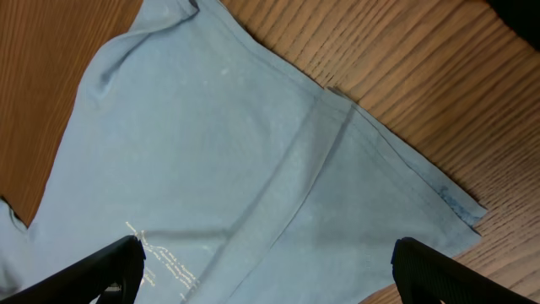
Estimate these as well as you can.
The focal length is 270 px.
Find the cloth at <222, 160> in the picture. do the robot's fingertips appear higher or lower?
The robot's fingertips are lower in the picture.
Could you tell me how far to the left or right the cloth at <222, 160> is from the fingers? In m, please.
0.043 m left, more or less.
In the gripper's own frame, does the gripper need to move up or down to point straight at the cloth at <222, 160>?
Move down.
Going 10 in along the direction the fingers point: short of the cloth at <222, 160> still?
No
